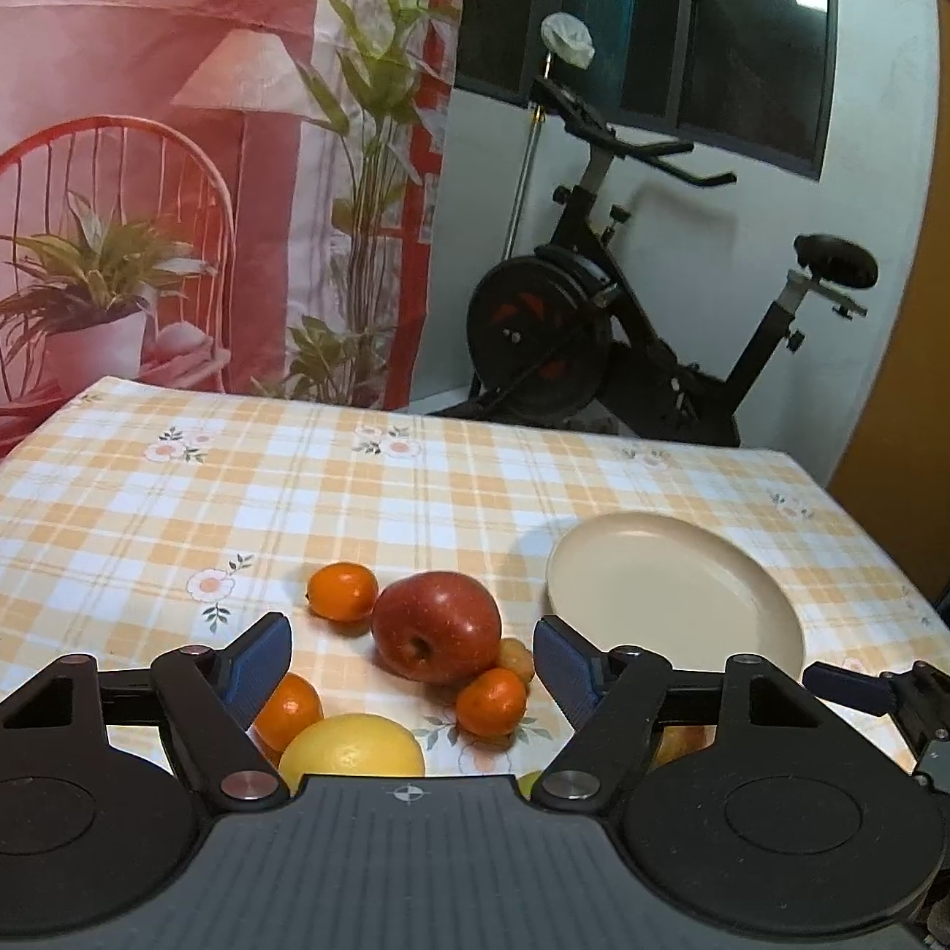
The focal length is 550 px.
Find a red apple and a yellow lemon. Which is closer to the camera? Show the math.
Red apple: pixel (435, 621), depth ≈ 25.8 cm
Yellow lemon: pixel (354, 743), depth ≈ 19.7 cm
Compare the depths: 19.7 < 25.8
Closer to the camera: yellow lemon
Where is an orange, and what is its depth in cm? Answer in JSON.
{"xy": [492, 704], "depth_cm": 24.8}
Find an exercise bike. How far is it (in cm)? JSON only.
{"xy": [544, 351], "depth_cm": 140.6}
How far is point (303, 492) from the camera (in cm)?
42.1
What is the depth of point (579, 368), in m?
1.365
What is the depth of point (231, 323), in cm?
73.2
